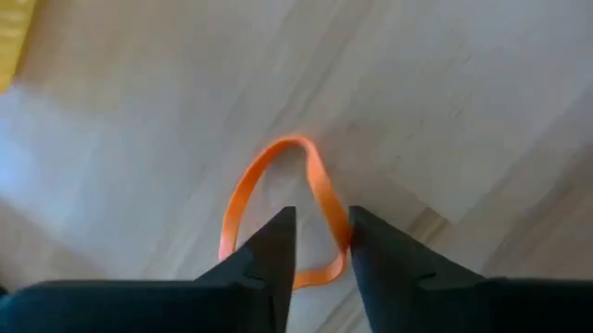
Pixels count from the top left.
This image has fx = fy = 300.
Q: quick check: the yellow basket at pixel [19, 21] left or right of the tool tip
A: left
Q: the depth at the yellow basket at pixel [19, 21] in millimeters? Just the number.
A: 117
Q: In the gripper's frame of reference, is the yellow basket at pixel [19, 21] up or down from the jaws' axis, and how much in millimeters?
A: up 70
